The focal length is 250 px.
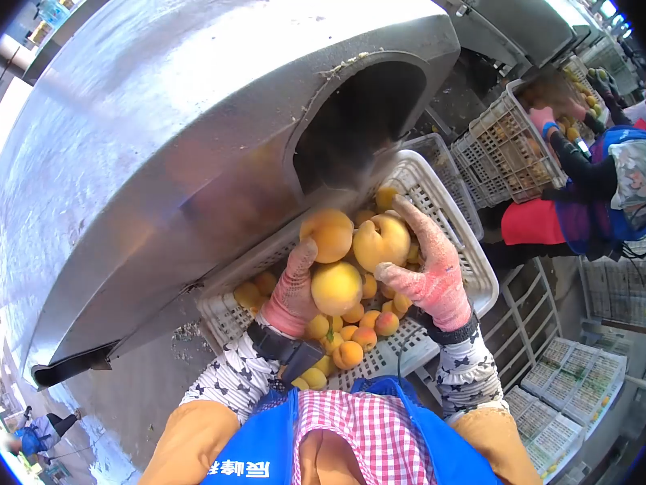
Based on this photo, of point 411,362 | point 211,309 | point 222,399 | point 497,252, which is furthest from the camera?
point 497,252

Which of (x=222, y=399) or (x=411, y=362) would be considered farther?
(x=411, y=362)

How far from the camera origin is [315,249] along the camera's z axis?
256mm

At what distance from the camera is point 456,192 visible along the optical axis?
1.092 m

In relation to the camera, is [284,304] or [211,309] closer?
[284,304]

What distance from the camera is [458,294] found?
24.8 cm

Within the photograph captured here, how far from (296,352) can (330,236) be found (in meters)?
0.160

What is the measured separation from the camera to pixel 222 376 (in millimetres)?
276

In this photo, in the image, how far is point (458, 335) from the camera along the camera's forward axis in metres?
0.254

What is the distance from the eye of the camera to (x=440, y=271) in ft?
0.804

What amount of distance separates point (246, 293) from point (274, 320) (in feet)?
1.060

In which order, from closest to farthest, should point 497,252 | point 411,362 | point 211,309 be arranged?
1. point 411,362
2. point 211,309
3. point 497,252

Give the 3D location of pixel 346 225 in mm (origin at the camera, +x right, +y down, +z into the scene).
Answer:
(26, -19, 275)

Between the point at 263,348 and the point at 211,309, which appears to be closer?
the point at 263,348

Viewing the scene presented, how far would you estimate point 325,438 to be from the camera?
0.182 meters

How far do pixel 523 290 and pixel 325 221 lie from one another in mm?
1901

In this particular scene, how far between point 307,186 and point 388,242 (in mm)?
146

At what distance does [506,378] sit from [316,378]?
165.5cm

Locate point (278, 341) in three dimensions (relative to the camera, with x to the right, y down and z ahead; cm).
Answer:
(-5.7, 12.6, 29.6)

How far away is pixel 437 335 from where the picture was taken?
27.9 cm

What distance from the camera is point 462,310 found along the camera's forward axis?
25.4 centimetres

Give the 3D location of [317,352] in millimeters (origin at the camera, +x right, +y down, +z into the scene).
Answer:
(-6, 140, 295)

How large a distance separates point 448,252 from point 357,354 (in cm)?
37.0
